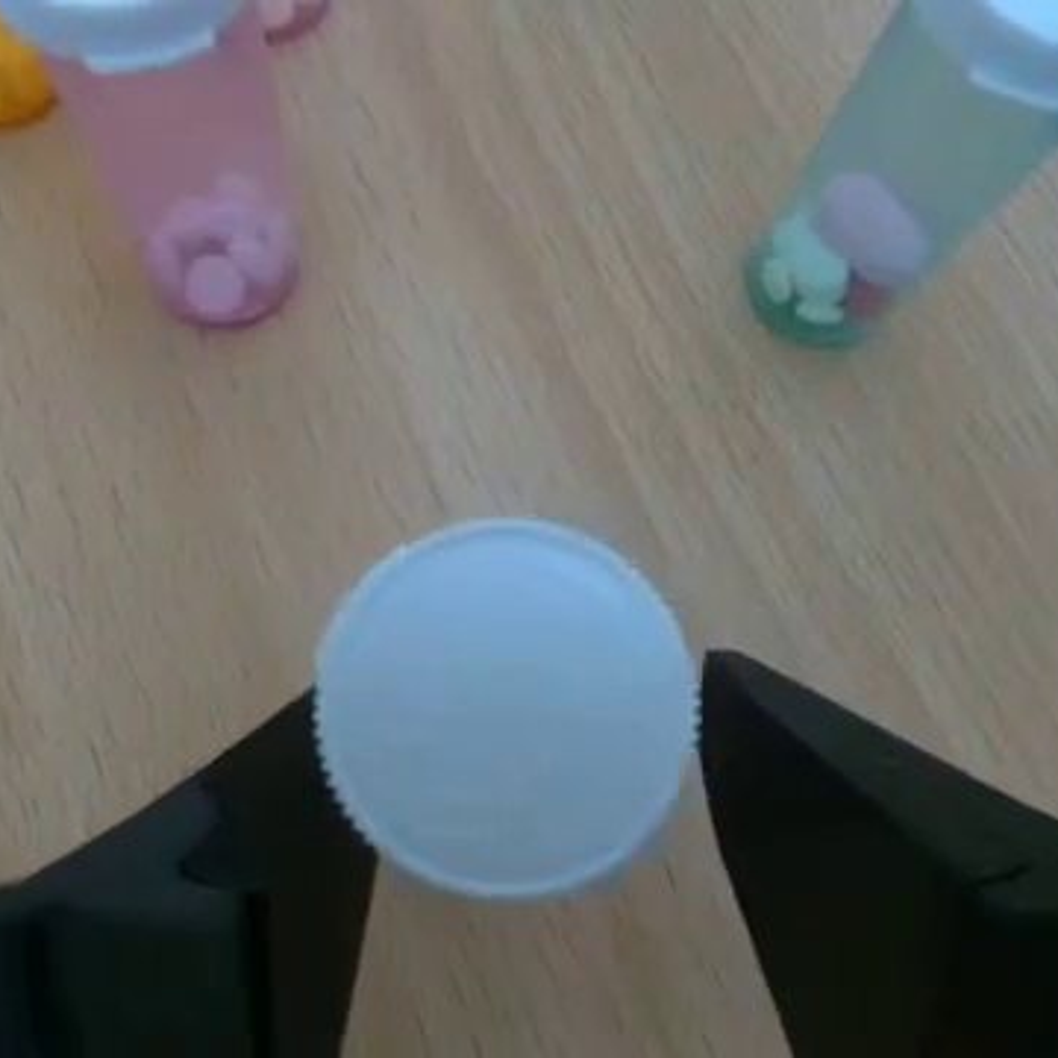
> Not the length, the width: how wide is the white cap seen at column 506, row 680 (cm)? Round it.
3 centimetres
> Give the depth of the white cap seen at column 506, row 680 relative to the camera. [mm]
65 millimetres
